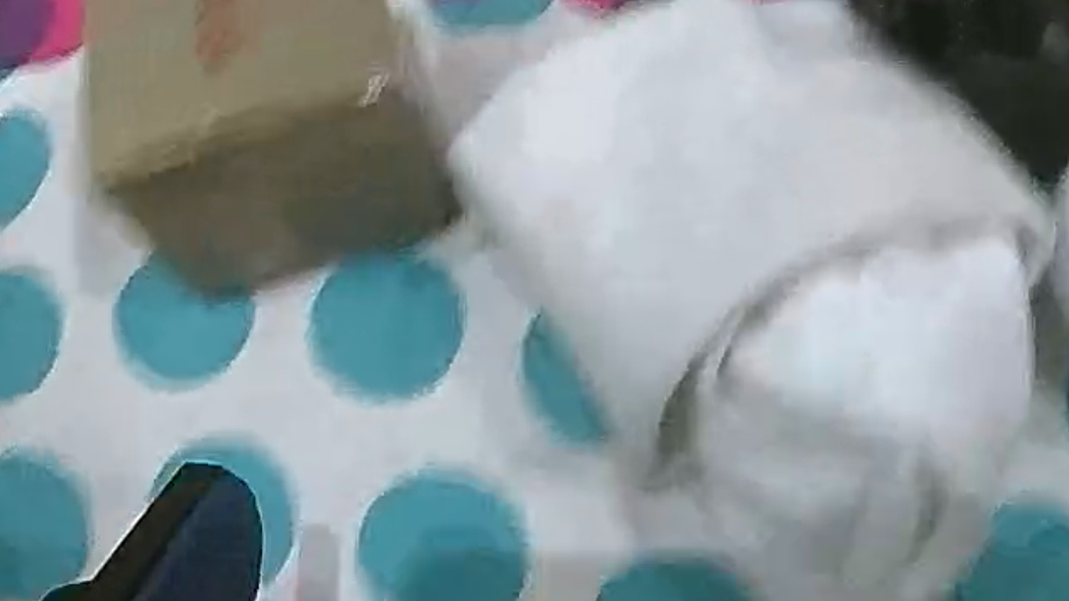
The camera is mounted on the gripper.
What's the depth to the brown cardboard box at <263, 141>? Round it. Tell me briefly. Close to 12 cm.
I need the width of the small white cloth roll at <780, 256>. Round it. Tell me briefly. 7 cm
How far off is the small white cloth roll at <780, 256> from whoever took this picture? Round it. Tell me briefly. Somewhere near 11 cm.
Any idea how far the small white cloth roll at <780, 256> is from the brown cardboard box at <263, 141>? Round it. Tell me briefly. Roughly 6 cm.
